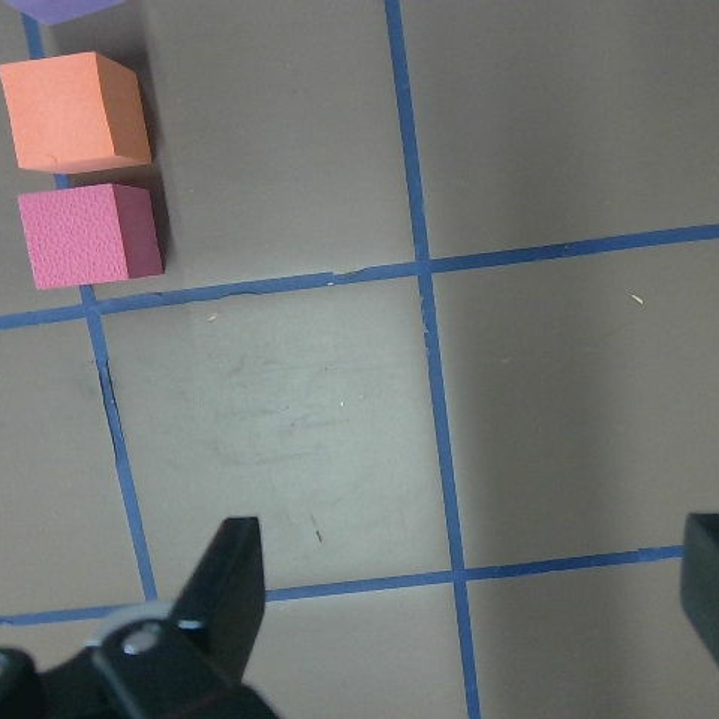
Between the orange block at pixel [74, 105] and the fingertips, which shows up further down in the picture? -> The fingertips are further down in the picture.
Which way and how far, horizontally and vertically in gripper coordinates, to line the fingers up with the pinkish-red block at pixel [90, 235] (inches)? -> It's 8.7 in left and 2.2 in up.
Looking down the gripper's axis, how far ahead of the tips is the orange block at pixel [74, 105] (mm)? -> 288 mm more.
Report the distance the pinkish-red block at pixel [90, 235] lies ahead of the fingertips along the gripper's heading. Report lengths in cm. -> That'd be 28.4 cm.
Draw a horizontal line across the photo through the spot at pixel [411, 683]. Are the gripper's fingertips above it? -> Yes.
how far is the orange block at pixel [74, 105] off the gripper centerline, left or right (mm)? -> Just about 227 mm left.
